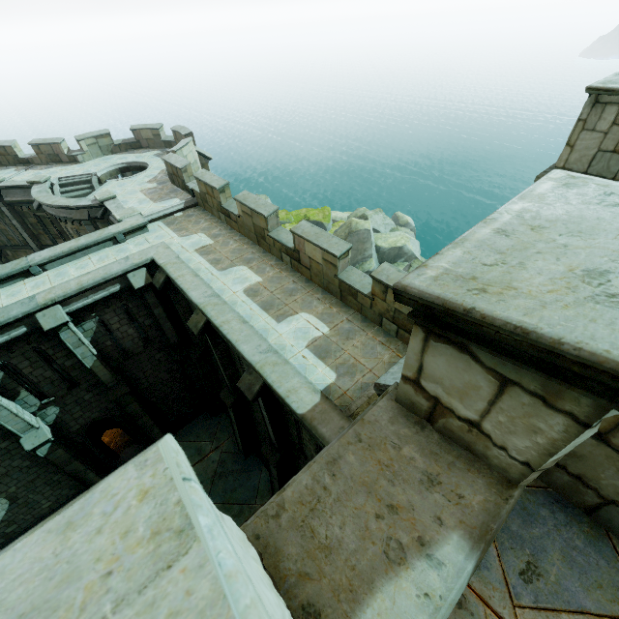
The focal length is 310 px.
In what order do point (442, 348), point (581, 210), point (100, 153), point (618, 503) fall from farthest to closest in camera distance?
point (100, 153)
point (618, 503)
point (581, 210)
point (442, 348)

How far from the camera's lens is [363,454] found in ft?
4.61

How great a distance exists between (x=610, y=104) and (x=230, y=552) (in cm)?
673

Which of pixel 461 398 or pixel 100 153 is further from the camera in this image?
pixel 100 153

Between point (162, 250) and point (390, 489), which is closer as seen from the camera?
point (390, 489)

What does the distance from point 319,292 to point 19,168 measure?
2538 cm

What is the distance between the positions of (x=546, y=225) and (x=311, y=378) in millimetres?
7576

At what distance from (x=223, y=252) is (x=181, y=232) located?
3.09 m

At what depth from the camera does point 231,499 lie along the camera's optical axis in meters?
15.2

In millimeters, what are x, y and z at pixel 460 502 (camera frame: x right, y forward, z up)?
(581, 1188, -740)

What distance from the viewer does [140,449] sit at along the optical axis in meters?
17.0

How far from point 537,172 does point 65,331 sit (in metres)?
96.1

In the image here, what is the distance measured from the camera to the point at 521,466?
114 centimetres

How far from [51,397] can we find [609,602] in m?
16.5

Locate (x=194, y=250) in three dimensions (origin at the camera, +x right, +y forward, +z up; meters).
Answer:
(-4.96, 13.41, 2.58)

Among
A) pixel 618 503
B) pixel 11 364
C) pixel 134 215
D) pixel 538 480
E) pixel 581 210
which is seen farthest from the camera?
pixel 134 215

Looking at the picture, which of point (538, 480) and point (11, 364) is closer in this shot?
point (538, 480)

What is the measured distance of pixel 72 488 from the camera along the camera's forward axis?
15273mm

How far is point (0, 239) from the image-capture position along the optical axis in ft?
74.2

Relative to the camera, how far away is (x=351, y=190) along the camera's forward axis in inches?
2835

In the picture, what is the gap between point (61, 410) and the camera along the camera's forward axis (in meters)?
13.2

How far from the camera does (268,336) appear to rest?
9.60 metres

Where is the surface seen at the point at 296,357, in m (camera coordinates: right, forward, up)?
(-0.38, 8.95, -1.38)
